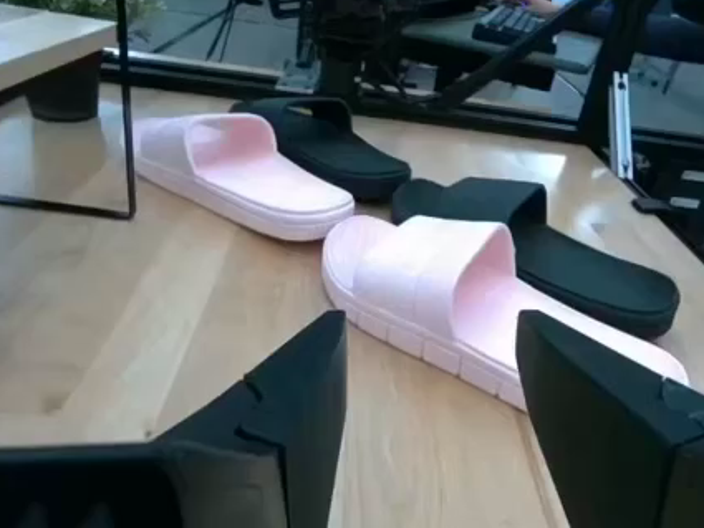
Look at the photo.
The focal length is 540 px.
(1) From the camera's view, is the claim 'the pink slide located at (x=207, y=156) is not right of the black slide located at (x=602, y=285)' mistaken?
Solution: no
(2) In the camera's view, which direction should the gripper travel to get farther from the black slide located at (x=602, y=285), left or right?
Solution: left
